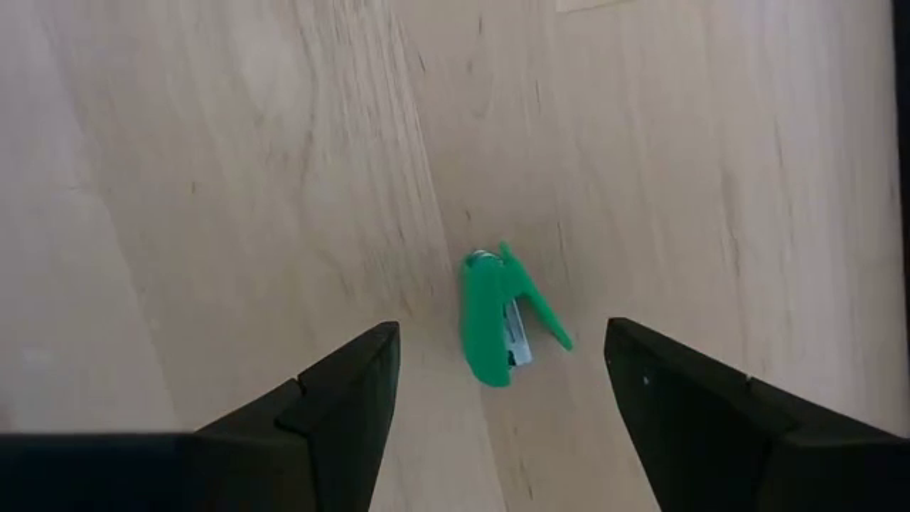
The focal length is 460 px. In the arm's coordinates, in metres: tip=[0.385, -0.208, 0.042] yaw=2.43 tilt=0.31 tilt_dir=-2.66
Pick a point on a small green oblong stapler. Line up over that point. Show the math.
Small green oblong stapler: pixel (498, 282)
Spot straight below the gripper: (484, 316)
Error right in the image ≈ 0.004 m
Error up in the image ≈ 0.010 m
Image right, in the arm's axes = (cos(yaw), sin(yaw)) = (cos(2.43), sin(2.43)) = (-0.757, 0.653)
Image up, in the arm's axes = (-sin(yaw), cos(yaw)) = (-0.653, -0.757)
Move = error right × image right + error up × image up = 0.004 × (-0.757, 0.653) + 0.010 × (-0.653, -0.757) = (-0.010, -0.005) m
Target = tip + move = (0.385, -0.208) + (-0.010, -0.005) = (0.375, -0.213) m
Distance to move = √((-0.010)² + (-0.005)²) = 0.011 m
Lined up already (within 0.02 m)? 0.011 < 0.02, so yes
